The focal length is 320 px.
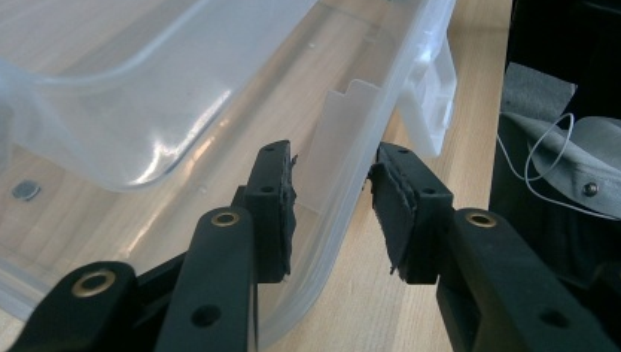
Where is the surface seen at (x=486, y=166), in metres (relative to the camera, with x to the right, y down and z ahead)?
(0.129, -0.007, 0.237)

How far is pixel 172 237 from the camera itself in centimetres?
17.1

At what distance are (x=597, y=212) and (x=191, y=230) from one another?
28.4cm

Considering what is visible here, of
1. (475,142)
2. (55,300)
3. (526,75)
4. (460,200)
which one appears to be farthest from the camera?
(526,75)

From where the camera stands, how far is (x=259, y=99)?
235 mm

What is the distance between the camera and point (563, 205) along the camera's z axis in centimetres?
25.4

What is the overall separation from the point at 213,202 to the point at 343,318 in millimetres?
95

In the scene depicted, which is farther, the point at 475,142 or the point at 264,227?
the point at 475,142

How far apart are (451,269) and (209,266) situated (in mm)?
54

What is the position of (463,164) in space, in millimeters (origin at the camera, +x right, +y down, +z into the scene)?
(112, -8, 235)

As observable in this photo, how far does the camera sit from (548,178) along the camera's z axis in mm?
282

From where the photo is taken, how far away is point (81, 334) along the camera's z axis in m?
0.046

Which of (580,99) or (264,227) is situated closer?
(264,227)

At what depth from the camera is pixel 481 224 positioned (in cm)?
7.2

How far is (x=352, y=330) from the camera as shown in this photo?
163 mm

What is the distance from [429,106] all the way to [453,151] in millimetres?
95

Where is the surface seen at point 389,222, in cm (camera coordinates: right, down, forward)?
(2.3, 1.4, 9.5)

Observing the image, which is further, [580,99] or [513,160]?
[580,99]

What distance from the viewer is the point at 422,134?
0.511 ft

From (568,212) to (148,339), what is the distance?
300mm

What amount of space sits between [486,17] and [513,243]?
0.384 m

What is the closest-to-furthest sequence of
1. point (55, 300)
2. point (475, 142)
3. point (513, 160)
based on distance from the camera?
point (55, 300) → point (475, 142) → point (513, 160)

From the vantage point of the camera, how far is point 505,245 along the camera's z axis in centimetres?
6.4
